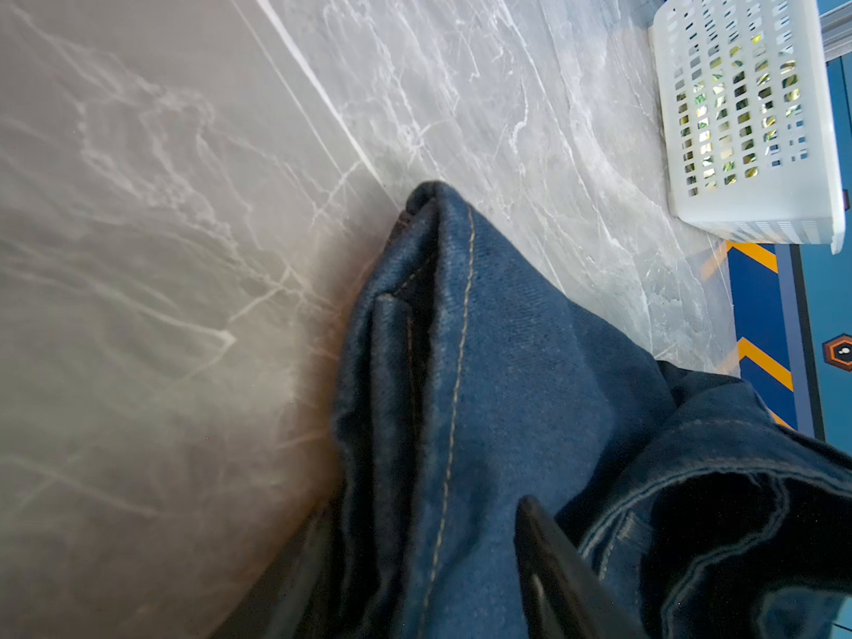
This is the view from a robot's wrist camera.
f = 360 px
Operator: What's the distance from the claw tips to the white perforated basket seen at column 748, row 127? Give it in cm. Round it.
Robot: 37 cm
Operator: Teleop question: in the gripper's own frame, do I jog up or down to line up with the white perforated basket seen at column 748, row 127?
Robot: up
